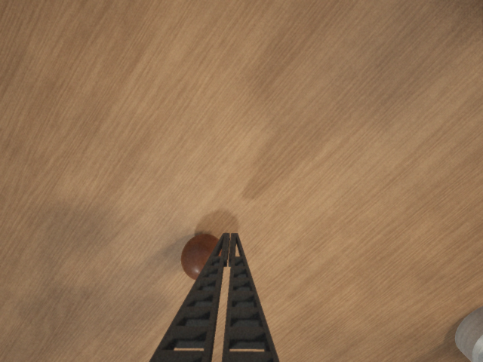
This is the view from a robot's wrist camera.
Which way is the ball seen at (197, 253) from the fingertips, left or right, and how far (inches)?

1 in to the left

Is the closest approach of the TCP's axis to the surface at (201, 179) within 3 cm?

No

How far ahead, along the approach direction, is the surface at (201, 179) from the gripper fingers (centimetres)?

3 cm

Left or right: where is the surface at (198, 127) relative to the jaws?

Left

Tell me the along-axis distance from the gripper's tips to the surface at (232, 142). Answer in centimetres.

4 cm

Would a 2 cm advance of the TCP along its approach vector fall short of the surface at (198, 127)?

Yes

